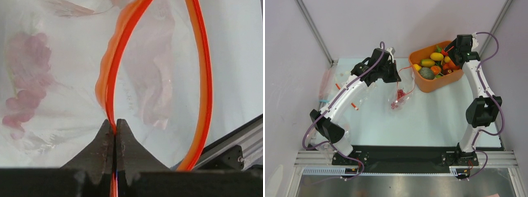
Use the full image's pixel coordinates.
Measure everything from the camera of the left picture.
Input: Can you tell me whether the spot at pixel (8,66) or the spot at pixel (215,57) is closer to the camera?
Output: the spot at pixel (8,66)
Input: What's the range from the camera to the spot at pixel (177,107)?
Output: 53.6cm
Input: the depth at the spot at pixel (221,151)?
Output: 62.2cm
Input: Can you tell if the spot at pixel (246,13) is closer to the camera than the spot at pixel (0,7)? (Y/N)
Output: N
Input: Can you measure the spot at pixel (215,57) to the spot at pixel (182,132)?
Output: 18.5cm
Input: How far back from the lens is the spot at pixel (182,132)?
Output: 55.3cm
